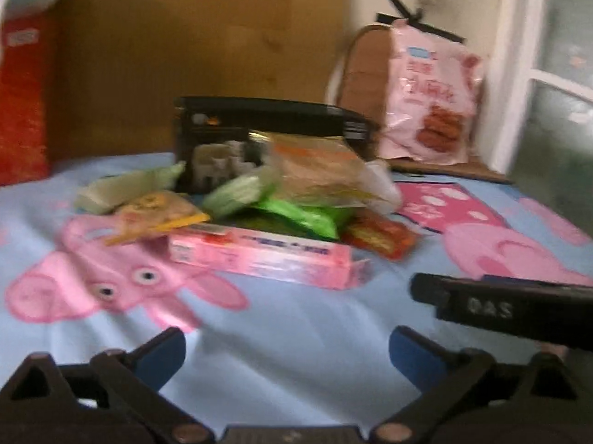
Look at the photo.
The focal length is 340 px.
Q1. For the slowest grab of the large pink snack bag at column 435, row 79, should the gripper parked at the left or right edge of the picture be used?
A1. left

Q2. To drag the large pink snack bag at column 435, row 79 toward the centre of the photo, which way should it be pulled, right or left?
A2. left

